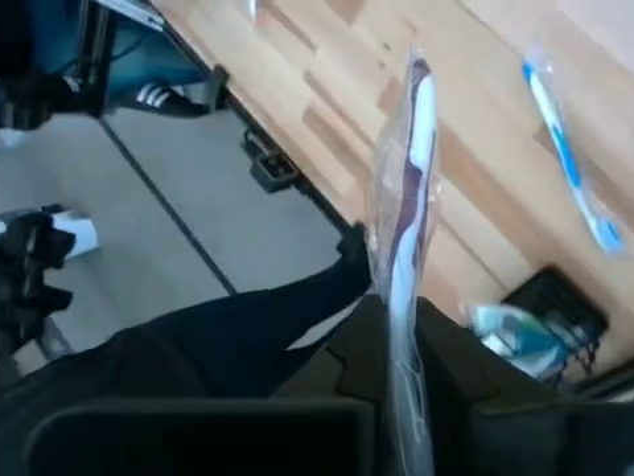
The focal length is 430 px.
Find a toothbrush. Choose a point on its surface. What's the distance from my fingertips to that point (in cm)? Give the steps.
Where the fingertips would meet: pixel (394, 313), depth: about 10.9 cm
Toothbrush: pixel (600, 225), depth: about 38.5 cm
Ahead = object depth - fingertip depth = 38.5 - 10.9 = 27.6 cm
Right of the fingertips: about 21.2 cm
Down from the fingertips: about -3.1 cm
Total distance = sqrt(ahead^2 + right^2 + down^2) = sqrt(27.6^2 + 21.2^2 + (-3.1)^2) = 34.9 cm
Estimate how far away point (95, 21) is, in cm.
72.5
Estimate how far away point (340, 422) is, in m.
0.04
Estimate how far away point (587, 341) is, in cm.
40.7
